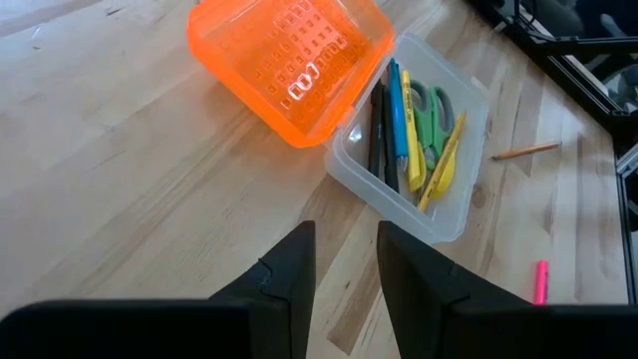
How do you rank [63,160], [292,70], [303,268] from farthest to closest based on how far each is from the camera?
[292,70] → [63,160] → [303,268]

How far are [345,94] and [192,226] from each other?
0.629 feet

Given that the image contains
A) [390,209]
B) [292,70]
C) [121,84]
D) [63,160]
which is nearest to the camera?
[63,160]

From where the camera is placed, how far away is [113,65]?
9.31 inches

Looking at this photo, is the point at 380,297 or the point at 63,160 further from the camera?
the point at 380,297

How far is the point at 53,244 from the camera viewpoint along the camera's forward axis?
0.18 m

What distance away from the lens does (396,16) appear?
1.476 ft

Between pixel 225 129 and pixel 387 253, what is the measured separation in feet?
0.66

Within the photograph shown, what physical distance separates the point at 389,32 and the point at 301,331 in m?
0.36

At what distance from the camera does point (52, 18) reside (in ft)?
0.76

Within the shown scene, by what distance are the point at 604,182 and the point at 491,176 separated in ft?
0.95

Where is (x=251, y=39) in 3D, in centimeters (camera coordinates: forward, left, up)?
(29.2, 6.3, 13.1)

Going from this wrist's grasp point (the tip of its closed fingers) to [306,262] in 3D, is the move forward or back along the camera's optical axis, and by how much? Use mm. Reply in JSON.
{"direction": "back", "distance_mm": 30}

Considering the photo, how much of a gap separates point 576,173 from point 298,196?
1.558 ft

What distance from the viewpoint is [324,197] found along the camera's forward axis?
0.27 metres

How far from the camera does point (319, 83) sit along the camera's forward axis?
318mm

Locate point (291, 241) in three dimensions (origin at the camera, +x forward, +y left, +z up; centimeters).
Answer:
(8.7, 0.8, -1.6)

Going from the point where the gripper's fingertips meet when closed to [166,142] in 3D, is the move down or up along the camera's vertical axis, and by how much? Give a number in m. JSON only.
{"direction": "up", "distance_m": 0.049}

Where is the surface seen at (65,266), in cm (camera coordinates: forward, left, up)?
(17.6, 14.1, -4.6)

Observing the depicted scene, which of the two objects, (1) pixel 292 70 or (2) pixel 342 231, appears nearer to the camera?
(2) pixel 342 231

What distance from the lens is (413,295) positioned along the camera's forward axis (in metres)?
0.07

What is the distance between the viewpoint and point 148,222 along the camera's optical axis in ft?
0.67

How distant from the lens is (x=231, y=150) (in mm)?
250

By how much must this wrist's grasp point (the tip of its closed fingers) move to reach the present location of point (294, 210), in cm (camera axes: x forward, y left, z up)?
(14.3, 3.1, -0.2)

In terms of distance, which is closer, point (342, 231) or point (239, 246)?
point (239, 246)

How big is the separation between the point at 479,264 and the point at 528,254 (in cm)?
8.6

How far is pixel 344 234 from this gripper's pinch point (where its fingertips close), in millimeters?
155
